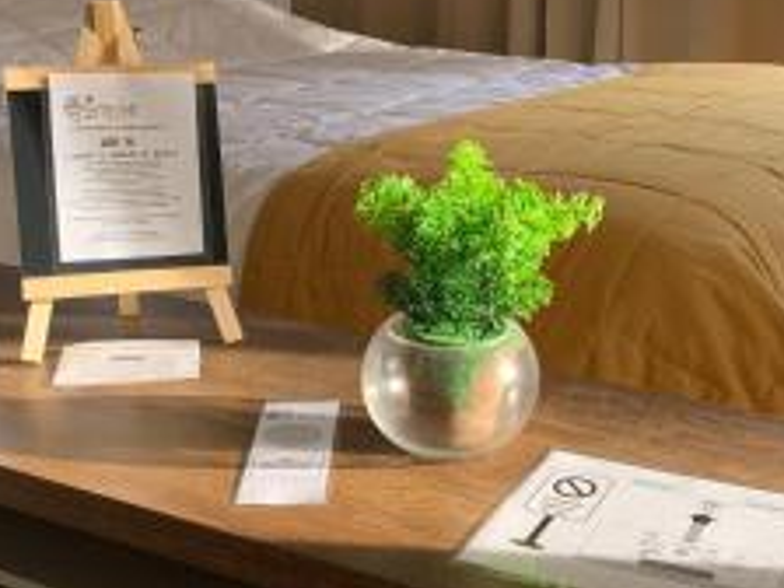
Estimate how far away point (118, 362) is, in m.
1.367
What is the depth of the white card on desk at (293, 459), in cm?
114.2
